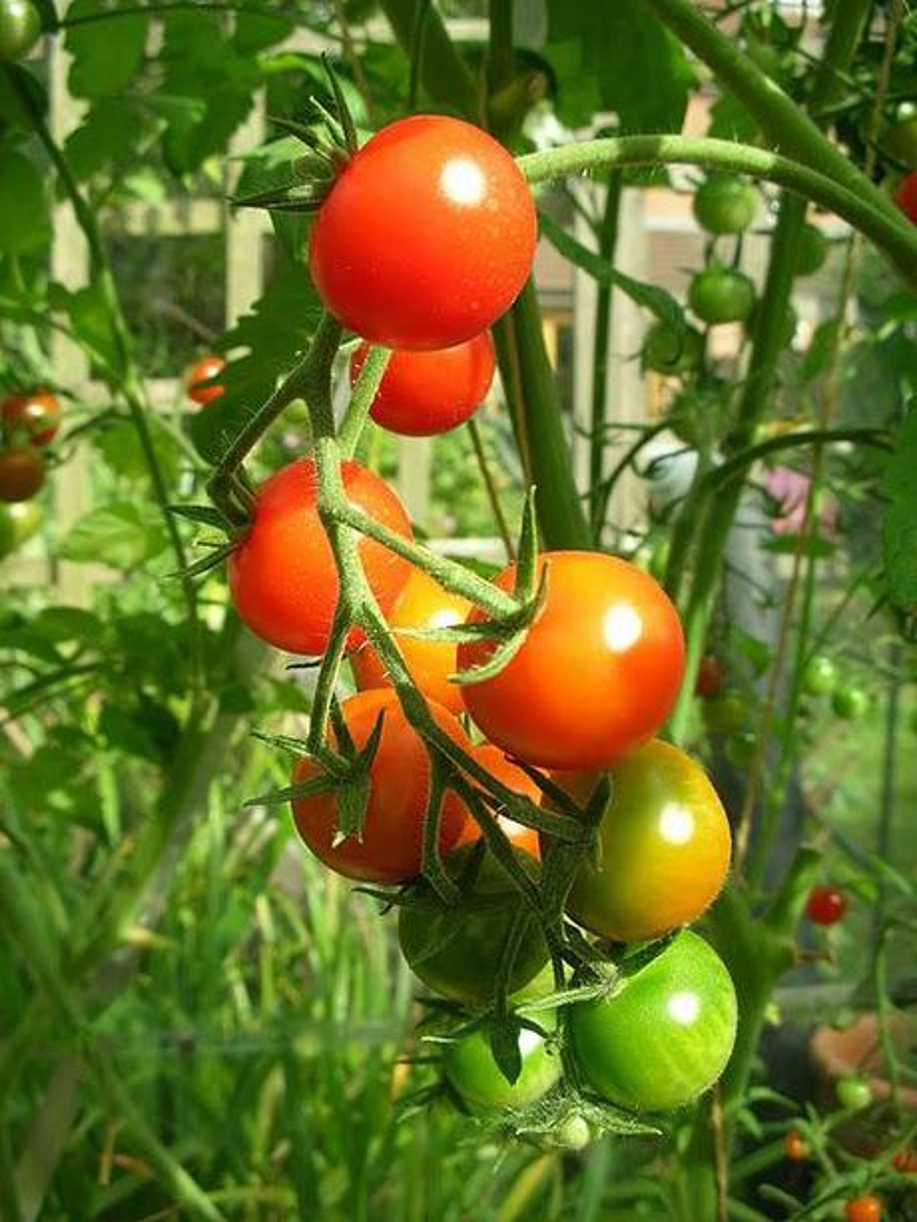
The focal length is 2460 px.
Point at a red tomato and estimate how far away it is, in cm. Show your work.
Position in the image: (423, 236)
Opposite edges: (359, 333), (489, 136)
Size in pixels = √((489 − 359)² + (333 − 136)²) = 236 px
Physical size ≈ 2.9 cm
Distance = focal length × physical size ÷ size in pixels = 2460 × 2.9 ÷ 236 = 30.2 cm
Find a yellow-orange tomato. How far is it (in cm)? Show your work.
Position in the image: (652, 848)
Opposite edges: (624, 941), (678, 750)
Size in pixels = √((678 − 624)² + (941 − 750)²) = 198 px
Physical size ≈ 2.7 cm
Distance = focal length × physical size ÷ size in pixels = 2460 × 2.7 ÷ 198 = 33.5 cm
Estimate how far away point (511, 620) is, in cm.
30.7
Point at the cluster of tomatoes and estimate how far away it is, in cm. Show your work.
Position in the image: (501, 722)
Opposite edges: (365, 148), (581, 1137)
Size in pixels = √((581 − 365)² + (1137 − 148)²) = 1012 px
Physical size ≈ 13.9 cm
Distance = focal length × physical size ÷ size in pixels = 2460 × 13.9 ÷ 1012 = 33.8 cm
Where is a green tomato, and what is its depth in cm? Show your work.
Position in the image: (658, 1029)
Opposite edges: (597, 1093), (722, 961)
Size in pixels = √((722 − 597)² + (1093 − 961)²) = 182 px
Physical size ≈ 2.8 cm
Distance = focal length × physical size ÷ size in pixels = 2460 × 2.8 ÷ 182 = 37.8 cm
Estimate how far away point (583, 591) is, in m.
0.31
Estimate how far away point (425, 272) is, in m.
0.30
